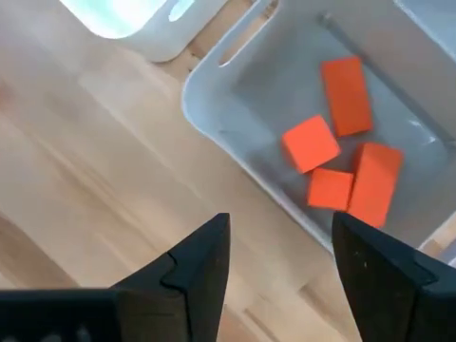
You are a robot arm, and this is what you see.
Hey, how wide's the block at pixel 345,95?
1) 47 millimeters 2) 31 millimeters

2)

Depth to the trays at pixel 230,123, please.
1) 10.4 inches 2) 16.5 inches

1)

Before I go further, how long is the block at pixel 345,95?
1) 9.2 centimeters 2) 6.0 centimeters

2)

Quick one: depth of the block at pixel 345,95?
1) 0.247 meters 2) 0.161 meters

1)

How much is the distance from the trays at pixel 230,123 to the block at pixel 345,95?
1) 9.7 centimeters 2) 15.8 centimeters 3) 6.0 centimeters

1)

